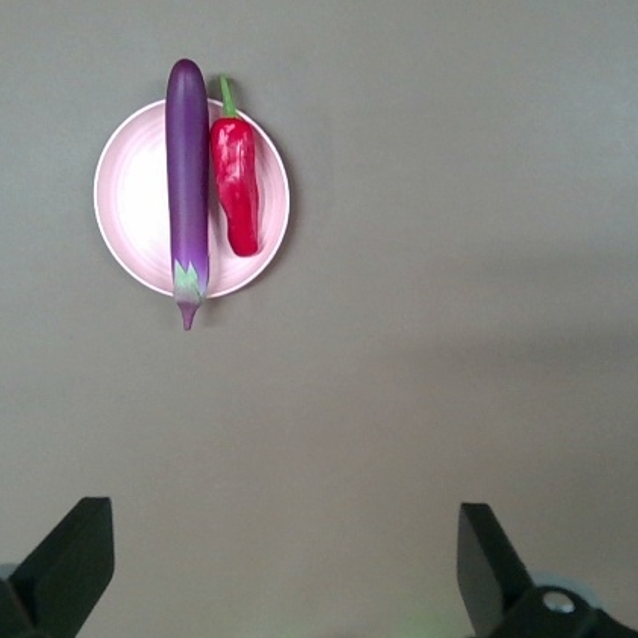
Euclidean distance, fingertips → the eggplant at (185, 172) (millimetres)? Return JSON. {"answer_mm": 444}
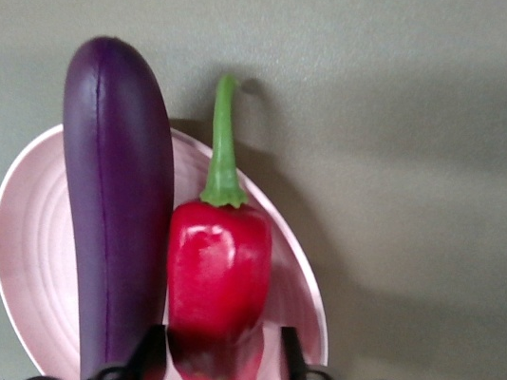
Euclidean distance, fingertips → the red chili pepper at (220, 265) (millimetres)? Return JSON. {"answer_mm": 59}
